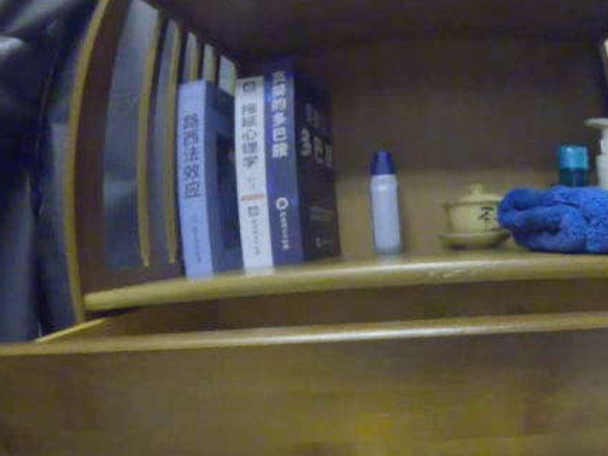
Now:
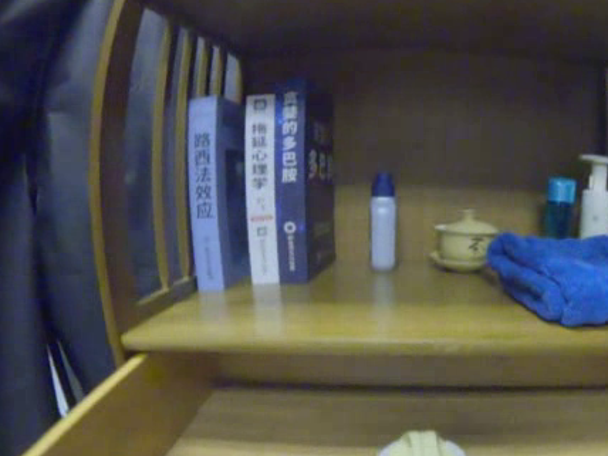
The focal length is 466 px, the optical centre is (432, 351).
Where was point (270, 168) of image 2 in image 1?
[260, 145]
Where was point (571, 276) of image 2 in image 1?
[590, 195]
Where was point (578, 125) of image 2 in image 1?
[582, 104]
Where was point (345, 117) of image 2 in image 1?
[342, 111]
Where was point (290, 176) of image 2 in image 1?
[281, 151]
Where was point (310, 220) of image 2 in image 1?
[304, 200]
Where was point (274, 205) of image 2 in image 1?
[266, 182]
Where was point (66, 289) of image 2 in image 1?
[68, 301]
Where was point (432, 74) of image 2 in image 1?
[425, 63]
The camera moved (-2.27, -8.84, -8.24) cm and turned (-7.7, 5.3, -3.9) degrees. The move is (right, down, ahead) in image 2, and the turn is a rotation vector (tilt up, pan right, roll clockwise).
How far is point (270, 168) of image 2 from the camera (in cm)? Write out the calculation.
In image 1: (260, 145)
Lens distortion: too large to triangulate
Depth ≈ 46.0 cm
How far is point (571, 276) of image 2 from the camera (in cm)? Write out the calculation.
In image 1: (590, 195)
Lens distortion: too large to triangulate
Depth ≈ 38.1 cm
